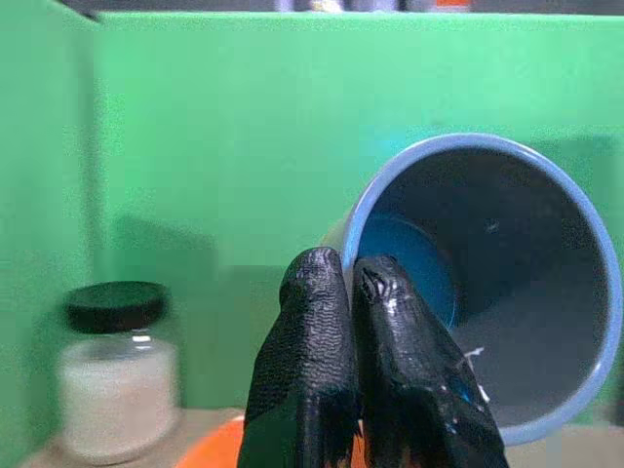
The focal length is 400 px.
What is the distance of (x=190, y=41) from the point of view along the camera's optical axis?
41.6 centimetres

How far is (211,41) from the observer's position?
1.362 ft

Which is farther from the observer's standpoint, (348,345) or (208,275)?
(208,275)

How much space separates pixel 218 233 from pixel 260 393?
39.5 centimetres

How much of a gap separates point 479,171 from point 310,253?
53mm

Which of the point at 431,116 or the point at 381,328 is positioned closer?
the point at 381,328

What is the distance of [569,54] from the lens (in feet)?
1.332

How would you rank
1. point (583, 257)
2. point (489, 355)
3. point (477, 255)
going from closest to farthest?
point (583, 257)
point (489, 355)
point (477, 255)

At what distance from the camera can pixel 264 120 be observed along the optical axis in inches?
16.72

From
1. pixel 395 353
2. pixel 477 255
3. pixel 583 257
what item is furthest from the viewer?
pixel 477 255

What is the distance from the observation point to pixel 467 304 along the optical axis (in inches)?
6.19

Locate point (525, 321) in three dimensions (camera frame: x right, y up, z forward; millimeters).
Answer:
(64, -27, 121)

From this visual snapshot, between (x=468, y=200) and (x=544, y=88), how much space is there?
1.213ft

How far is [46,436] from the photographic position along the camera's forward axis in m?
0.394

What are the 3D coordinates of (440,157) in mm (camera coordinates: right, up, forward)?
(30, 18, 96)

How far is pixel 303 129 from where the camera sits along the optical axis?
0.424 m

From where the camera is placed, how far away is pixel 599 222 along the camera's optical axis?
98 millimetres

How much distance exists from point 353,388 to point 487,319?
0.328ft

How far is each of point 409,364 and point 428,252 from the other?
0.349 ft

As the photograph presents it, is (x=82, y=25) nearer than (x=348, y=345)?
No

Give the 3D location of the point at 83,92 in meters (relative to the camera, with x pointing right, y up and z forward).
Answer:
(-0.245, 0.149, 0.418)

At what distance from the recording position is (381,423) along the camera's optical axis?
2.40 inches

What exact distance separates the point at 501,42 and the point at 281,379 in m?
0.456
